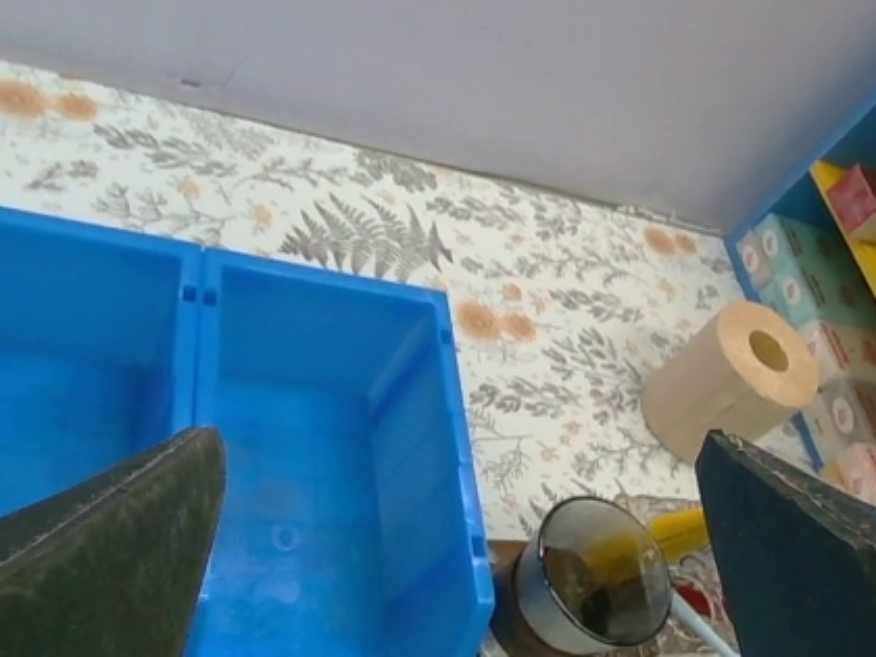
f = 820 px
<question>Determine the distance from the blue bin at 345,614 to the paper roll at 743,374. A rough figure will do.</question>
<answer>35 centimetres</answer>
<question>Width across the paper roll at 743,374, please. A rough figure will do.</question>
<answer>9 centimetres</answer>
<question>Compute the real length of the paper roll at 743,374. A rough figure will do.</question>
<answer>14 centimetres</answer>
